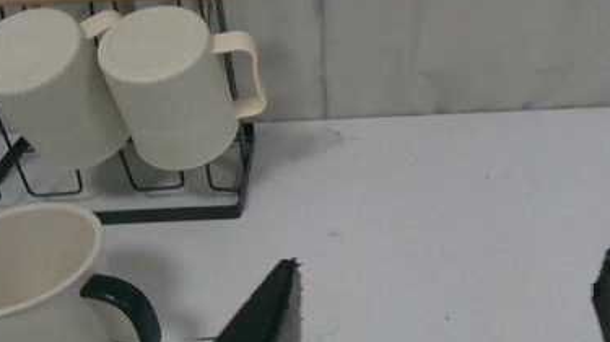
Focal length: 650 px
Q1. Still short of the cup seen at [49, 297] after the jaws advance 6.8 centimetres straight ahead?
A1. yep

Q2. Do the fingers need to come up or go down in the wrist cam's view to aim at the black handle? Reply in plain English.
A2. Down, in the camera frame.

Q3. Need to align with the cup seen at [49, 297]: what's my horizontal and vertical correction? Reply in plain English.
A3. About 17.0 centimetres left and 17.1 centimetres down.

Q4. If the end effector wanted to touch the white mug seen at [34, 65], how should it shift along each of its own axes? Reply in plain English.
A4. In the gripper's own frame, the offset from the fingertips to the white mug seen at [34, 65] is 22.5 centimetres left, 10.8 centimetres down and 30.4 centimetres forward.

